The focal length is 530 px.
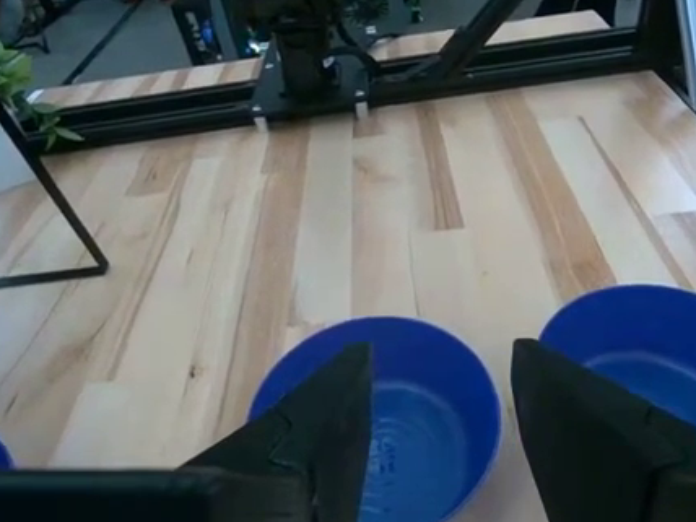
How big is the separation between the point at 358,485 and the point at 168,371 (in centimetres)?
29.4

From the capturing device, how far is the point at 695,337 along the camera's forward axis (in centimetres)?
26.3

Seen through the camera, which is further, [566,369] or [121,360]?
[121,360]

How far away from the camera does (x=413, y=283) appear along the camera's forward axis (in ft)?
1.212

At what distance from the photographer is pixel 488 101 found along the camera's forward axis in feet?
1.772

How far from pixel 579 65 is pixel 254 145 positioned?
0.349 metres

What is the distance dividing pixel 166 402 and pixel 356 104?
13.80 inches

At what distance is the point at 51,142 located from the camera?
0.606 meters

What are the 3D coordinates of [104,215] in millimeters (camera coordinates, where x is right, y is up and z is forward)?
(-222, 42, 509)

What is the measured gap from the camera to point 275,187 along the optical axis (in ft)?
1.615

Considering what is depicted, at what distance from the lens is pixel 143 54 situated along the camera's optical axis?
322.4cm

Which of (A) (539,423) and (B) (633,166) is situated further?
(B) (633,166)

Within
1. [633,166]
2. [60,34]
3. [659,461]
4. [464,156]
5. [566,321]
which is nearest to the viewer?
[659,461]

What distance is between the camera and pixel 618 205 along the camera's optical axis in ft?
1.273

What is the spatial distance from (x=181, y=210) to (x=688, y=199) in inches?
16.71

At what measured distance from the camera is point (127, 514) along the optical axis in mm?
37

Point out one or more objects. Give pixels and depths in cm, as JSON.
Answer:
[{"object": "small green plant", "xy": [13, 75], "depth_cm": 53.8}]

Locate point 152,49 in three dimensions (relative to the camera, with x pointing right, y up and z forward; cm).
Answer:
(-115.1, 125.3, 326.8)
